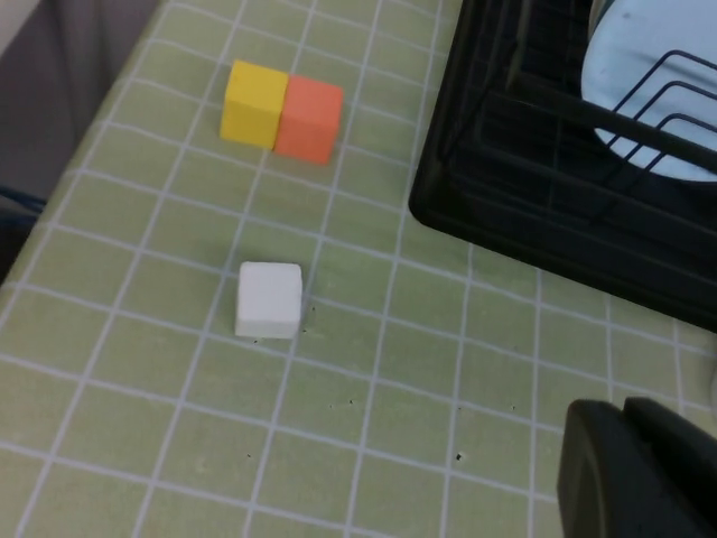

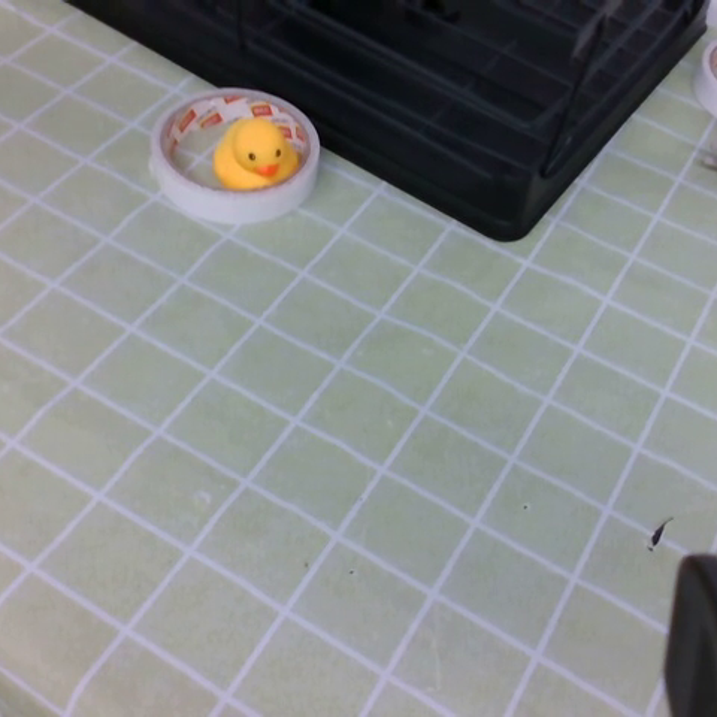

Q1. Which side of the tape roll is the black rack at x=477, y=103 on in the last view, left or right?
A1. right

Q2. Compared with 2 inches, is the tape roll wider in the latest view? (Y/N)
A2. Y

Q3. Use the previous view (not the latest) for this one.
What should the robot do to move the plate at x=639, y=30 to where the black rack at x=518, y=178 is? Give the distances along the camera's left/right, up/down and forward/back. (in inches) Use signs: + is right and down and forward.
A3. [-2.7, +3.6, +1.4]

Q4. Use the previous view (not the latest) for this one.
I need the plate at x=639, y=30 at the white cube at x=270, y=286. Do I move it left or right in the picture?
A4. left

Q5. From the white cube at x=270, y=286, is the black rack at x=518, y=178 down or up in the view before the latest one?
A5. up

